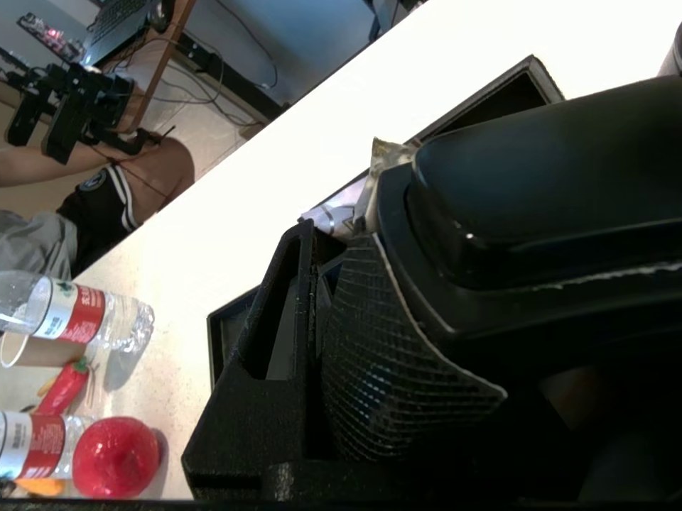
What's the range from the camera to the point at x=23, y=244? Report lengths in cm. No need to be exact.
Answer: 106 centimetres
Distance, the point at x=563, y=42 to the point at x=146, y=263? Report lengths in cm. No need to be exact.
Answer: 52 centimetres
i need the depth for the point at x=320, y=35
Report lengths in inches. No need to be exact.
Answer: 69 inches
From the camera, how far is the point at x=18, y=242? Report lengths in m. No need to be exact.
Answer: 1.05 metres
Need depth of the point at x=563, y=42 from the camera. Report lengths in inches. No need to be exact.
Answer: 13 inches
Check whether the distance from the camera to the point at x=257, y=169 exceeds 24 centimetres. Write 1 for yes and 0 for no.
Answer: 1
